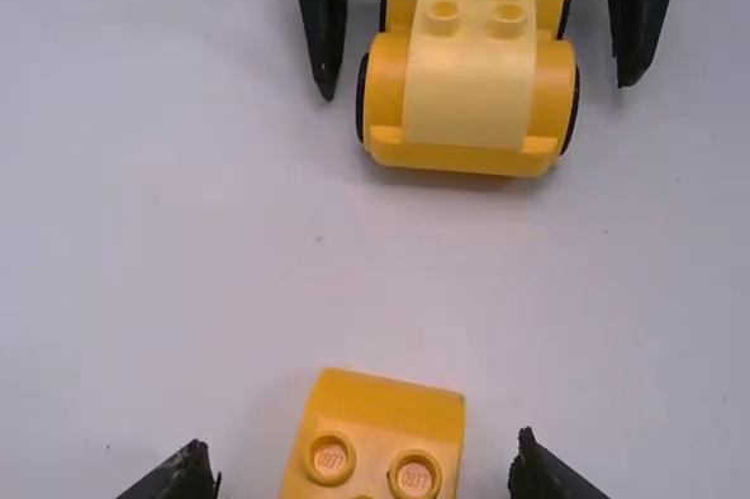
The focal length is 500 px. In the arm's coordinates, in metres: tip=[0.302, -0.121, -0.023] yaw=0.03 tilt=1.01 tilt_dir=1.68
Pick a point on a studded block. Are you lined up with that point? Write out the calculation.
Studded block: pixel (375, 488)
Spot straight below the gripper: (357, 470)
Gap right in the image ≈ 0.003 m
Gap up in the image ≈ -0.004 m
Image right, in the arm's axes = (cos(yaw), sin(yaw)) = (cos(0.03), sin(0.03)) = (1.000, 0.030)
Image up, in the arm's axes = (-sin(yaw), cos(yaw)) = (-0.030, 1.000)
Move = gap right × image right + gap up × image up = 0.003 × (1.000, 0.030) + (-0.004) × (-0.030, 1.000) = (0.003, -0.004) m
New position = tip + move = (0.302, -0.121) + (0.003, -0.004) = (0.305, -0.125) m
Length of the move = √(0.003² + (-0.004)²) = 0.005 m
Lined up (within 0.02 m)? 0.005 < 0.02, so yes
